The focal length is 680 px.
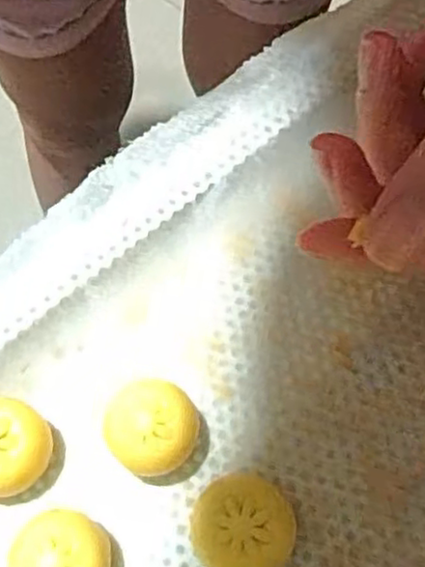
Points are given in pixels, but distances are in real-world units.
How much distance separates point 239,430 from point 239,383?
0.049 ft

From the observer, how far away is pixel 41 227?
0.728ft

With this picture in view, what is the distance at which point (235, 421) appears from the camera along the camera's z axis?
213 millimetres

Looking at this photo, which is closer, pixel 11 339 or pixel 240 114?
pixel 11 339

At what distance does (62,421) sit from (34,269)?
0.050m

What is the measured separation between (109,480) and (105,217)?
0.085 m

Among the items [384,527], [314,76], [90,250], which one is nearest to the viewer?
[384,527]

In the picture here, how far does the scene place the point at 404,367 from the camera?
8.59 inches

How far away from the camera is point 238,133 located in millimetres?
241

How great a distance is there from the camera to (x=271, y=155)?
242mm

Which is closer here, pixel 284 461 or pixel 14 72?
pixel 284 461

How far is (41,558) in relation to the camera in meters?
0.177

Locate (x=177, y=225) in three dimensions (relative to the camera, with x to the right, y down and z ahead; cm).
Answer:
(-1.2, -1.9, 23.1)

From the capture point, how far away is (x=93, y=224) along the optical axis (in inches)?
8.87

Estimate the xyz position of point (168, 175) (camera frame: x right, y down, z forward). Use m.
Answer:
(-0.015, -0.037, 0.232)

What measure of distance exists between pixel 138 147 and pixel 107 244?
3.8 cm

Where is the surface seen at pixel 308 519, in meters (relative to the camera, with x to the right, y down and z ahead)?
(0.029, 0.070, 0.202)

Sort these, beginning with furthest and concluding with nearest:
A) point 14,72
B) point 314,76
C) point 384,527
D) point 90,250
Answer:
point 14,72 > point 314,76 > point 90,250 > point 384,527

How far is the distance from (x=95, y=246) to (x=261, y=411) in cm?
7.6

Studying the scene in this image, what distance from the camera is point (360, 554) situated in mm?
197

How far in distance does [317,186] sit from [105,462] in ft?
0.387

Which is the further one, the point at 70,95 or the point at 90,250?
the point at 70,95

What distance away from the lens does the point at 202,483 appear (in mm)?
206
